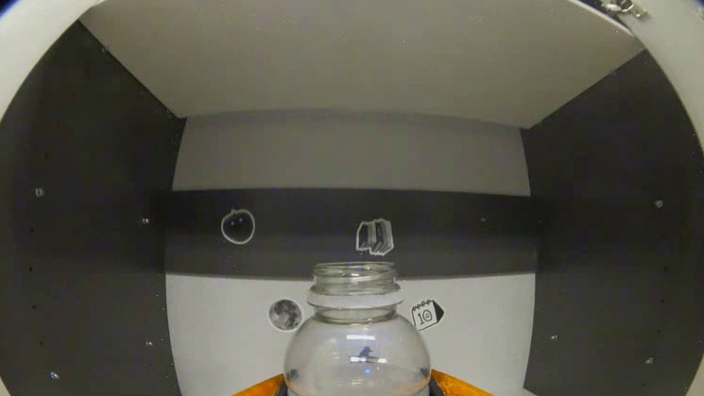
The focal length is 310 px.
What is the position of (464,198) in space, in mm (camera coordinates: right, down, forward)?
(129, -3, 333)

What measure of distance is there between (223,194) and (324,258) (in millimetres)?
139

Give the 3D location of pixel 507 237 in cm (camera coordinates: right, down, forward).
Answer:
(18.8, 4.9, 32.7)

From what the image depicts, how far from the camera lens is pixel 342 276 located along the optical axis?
10.8cm

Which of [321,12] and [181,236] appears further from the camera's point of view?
[181,236]

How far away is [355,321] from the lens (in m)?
0.102

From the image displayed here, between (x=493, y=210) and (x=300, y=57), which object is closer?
(x=300, y=57)

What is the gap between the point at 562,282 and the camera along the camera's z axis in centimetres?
26.9

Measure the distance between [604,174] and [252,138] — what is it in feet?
1.238

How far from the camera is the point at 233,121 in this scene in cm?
33.6

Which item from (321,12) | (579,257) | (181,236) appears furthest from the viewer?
(181,236)

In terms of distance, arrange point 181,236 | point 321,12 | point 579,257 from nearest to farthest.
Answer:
1. point 321,12
2. point 579,257
3. point 181,236

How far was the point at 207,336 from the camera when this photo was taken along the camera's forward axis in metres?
0.282

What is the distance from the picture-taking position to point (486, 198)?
33.5cm

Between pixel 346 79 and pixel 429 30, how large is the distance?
108 millimetres

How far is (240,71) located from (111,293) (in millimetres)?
268

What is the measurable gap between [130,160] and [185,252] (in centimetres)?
13.3

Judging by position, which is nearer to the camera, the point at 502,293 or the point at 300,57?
the point at 300,57

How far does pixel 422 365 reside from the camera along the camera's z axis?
98 mm

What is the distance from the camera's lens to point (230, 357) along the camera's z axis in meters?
0.279

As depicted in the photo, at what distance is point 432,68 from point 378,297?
25.8 centimetres

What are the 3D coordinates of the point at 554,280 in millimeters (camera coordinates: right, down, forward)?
(239, 101, 286)

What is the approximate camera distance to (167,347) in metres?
0.269
